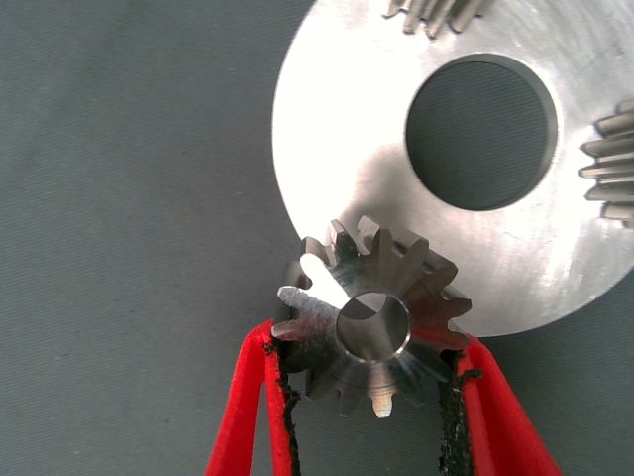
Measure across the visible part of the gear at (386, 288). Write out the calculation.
True span ≈ 3.7 cm
Endpoints: (337, 388), (414, 234)
Apparent span = sqrt((414 - 337)^2 + (388 - 234)^2) = 172 px
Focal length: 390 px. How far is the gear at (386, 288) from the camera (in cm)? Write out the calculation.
Depth = focal length * true span / apparent span = 390 * 3.7 / 172 = 8.4 cm
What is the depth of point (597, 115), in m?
0.124
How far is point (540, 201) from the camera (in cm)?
13.0
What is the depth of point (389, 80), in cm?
12.6
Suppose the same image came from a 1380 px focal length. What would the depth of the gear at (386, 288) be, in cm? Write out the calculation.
Depth = focal length * true span / apparent span = 1380 * 3.7 / 172 = 29.7 cm
